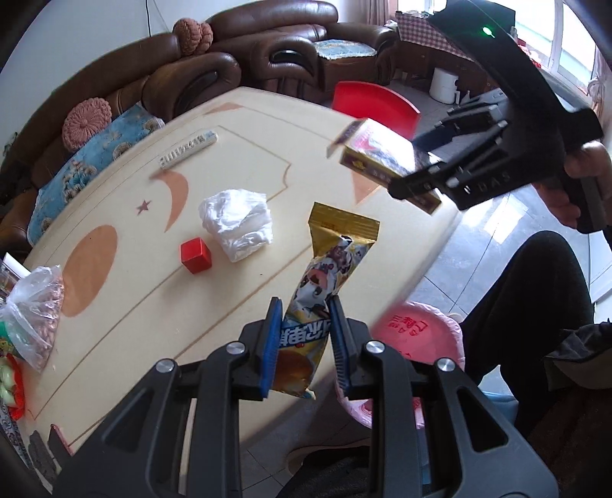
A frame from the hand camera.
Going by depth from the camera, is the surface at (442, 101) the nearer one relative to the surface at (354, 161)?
nope
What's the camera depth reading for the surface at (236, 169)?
around 0.385 m
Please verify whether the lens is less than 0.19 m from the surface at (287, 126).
nope
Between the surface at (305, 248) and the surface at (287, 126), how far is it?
around 0.313 m
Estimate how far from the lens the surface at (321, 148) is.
around 0.400 m
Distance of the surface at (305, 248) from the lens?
around 0.285 m
